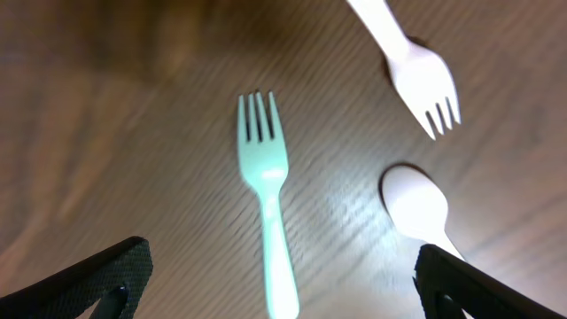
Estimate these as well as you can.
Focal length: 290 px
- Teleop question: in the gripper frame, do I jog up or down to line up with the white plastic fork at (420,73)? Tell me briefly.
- Move up.
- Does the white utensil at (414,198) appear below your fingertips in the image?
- Nope.
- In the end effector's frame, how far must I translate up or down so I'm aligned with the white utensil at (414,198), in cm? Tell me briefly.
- Move the gripper 2.0 centimetres down.
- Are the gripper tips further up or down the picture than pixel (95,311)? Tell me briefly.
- The gripper tips are further up in the picture.
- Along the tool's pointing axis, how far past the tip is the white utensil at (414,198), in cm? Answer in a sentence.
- Depth-wise, along the approach, the white utensil at (414,198) lies in front of the fingers by 7.2 centimetres.
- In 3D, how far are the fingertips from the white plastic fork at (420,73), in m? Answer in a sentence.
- The distance separating the white plastic fork at (420,73) from the fingertips is 0.120 metres.
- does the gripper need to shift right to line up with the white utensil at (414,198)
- Yep.
